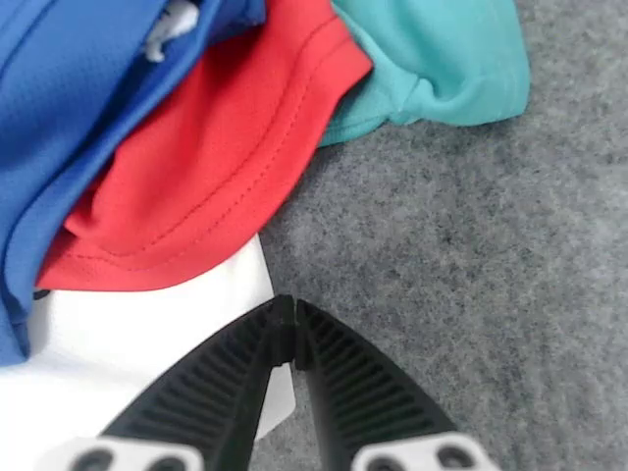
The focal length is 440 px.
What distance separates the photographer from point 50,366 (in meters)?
0.139

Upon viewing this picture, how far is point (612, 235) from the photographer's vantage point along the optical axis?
0.135 meters

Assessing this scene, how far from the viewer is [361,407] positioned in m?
0.087

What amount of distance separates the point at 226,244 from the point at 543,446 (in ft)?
0.360

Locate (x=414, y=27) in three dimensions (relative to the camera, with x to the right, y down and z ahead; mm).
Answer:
(26, -59, 125)

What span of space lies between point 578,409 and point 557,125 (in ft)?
0.283

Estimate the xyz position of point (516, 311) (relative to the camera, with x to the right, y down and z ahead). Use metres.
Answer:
(0.058, 0.023, 0.134)

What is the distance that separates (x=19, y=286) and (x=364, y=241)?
9.9 cm

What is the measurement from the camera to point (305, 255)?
13.9 cm

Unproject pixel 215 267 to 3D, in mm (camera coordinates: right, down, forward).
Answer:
(-34, 10, 138)

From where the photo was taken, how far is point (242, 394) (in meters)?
0.089

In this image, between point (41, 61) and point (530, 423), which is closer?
point (41, 61)

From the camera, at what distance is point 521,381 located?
132 mm

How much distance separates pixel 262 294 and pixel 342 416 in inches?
2.33

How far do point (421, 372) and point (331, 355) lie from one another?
1.68 inches

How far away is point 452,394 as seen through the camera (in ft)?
0.434

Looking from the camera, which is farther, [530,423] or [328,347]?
[530,423]

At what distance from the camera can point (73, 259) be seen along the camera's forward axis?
5.04 inches

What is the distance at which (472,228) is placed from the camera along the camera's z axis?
0.450ft

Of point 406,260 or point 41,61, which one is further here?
point 406,260

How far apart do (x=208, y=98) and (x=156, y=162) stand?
0.081ft
